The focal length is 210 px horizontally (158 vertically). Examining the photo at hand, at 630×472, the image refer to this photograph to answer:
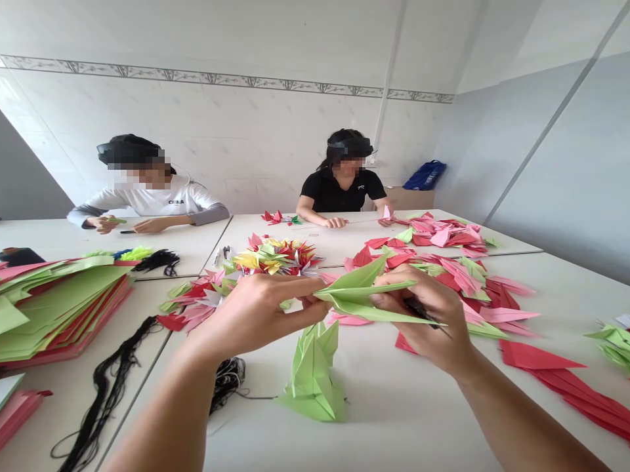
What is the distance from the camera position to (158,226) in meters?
0.897

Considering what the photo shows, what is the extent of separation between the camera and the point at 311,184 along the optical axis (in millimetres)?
1188

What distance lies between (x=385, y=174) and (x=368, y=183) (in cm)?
107.4

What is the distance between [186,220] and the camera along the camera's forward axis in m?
0.955

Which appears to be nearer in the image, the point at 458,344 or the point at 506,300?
the point at 458,344

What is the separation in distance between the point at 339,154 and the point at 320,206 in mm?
425

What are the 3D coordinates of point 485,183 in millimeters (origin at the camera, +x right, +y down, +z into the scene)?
(1342, -552, 1601)

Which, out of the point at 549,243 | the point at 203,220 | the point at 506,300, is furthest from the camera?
the point at 549,243

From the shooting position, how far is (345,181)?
1193mm

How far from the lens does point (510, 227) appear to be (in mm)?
1512

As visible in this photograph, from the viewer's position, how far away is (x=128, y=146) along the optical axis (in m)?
0.888

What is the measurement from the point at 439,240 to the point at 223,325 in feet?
2.829

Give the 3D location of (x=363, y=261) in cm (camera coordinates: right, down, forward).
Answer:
(15.0, 10.3, 63.5)

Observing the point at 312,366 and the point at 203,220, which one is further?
the point at 203,220

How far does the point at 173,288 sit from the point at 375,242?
657mm

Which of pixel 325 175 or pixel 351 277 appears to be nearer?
pixel 351 277

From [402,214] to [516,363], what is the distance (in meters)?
0.905

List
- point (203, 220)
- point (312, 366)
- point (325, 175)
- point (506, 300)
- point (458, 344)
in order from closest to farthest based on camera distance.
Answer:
1. point (458, 344)
2. point (312, 366)
3. point (506, 300)
4. point (203, 220)
5. point (325, 175)

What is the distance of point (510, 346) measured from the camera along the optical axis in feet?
1.304

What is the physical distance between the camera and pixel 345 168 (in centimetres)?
112.5

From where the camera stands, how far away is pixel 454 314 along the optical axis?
166 mm

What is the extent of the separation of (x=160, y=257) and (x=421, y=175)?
7.535ft

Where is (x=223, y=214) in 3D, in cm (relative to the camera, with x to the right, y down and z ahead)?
(-46.1, -14.9, 106.9)
